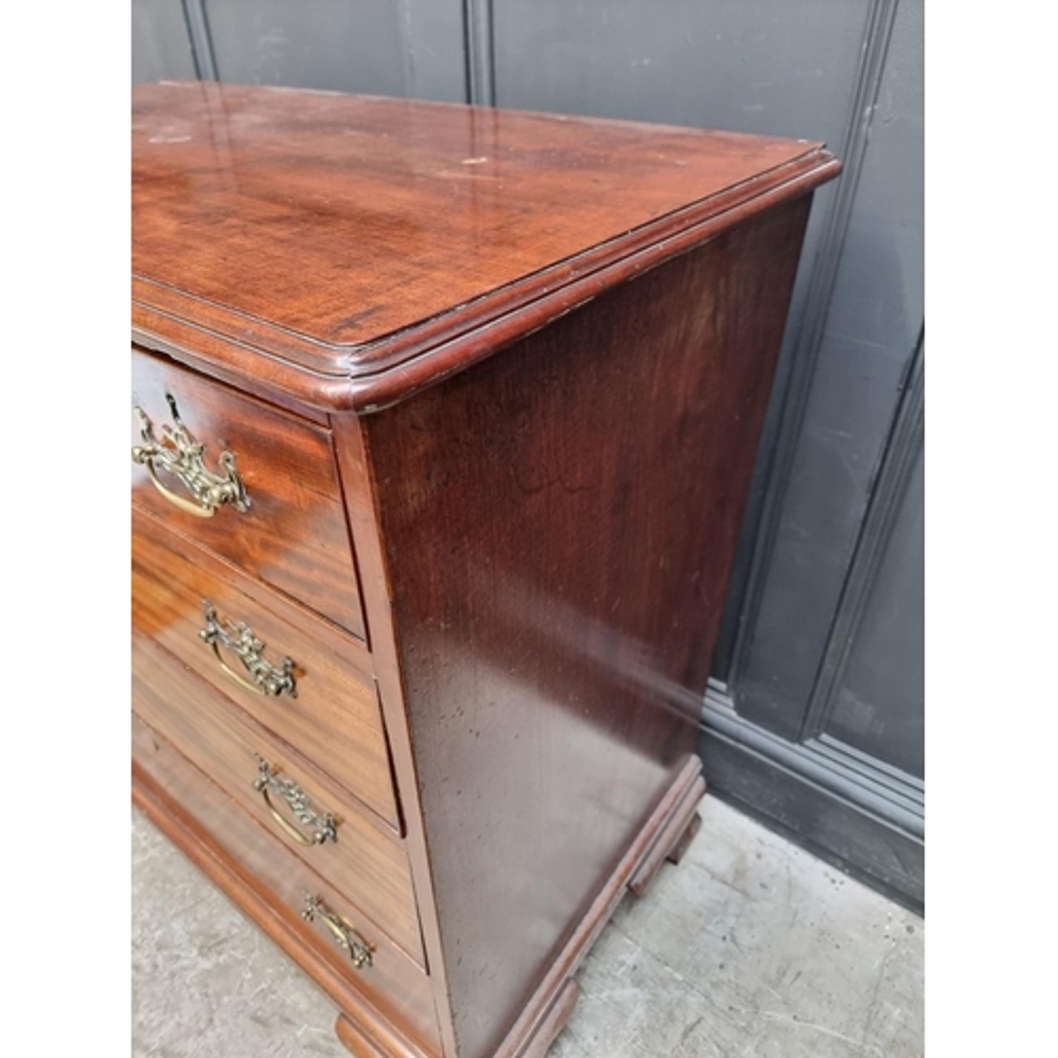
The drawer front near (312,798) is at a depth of 46.0in.
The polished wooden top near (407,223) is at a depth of 37.5in.
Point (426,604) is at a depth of 36.2in.
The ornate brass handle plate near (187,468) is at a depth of 38.1in.
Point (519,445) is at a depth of 37.3in.
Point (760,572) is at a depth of 60.8in.
